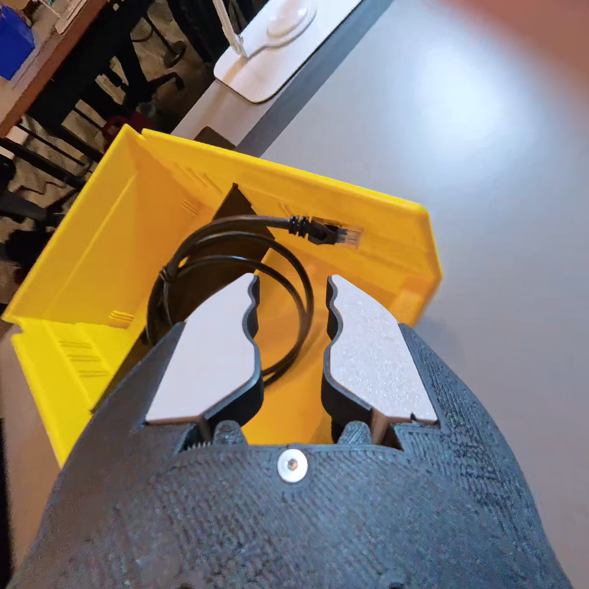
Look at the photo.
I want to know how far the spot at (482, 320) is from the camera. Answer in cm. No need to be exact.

17 cm

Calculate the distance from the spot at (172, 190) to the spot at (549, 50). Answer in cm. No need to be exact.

36 cm

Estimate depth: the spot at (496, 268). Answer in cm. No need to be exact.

17 cm

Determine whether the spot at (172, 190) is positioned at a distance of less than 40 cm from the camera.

yes

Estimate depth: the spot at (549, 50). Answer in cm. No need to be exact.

20 cm

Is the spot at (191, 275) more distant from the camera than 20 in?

no

